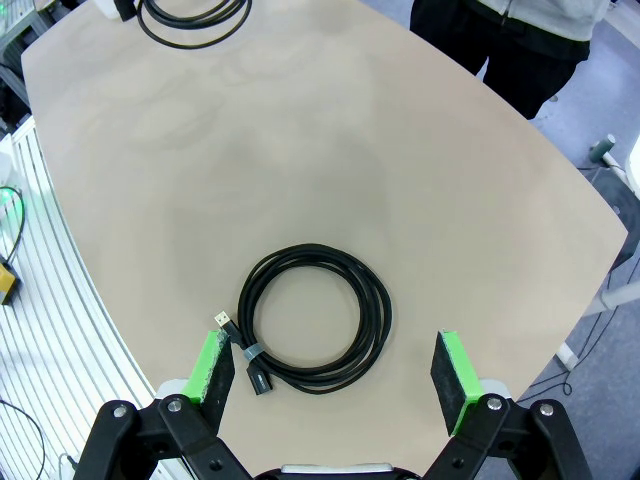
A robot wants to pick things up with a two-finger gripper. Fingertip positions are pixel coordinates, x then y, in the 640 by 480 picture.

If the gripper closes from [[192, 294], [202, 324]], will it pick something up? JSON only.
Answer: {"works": false, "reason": "misses"}

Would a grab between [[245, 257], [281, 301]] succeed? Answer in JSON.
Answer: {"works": true}

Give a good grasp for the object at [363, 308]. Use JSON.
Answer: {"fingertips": [[317, 342], [344, 412]]}

